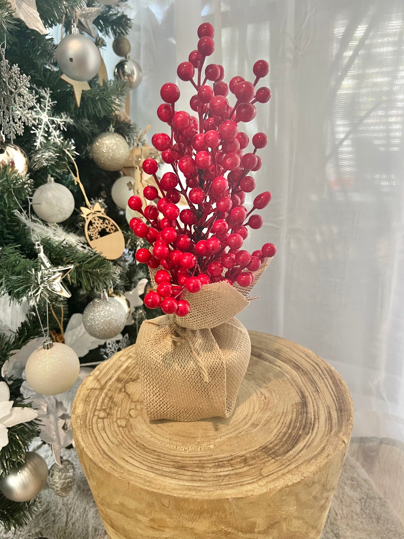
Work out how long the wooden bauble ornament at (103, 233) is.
9.1 cm.
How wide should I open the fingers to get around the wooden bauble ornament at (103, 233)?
5.2 cm.
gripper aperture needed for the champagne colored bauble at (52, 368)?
7.5 cm.
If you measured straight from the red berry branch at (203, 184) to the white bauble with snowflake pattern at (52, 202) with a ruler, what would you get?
27.8 cm.
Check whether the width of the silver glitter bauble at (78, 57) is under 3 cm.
No.
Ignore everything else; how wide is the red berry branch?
13.8 cm.
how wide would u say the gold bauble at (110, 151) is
6.0 cm.
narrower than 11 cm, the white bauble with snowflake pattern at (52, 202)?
Yes.
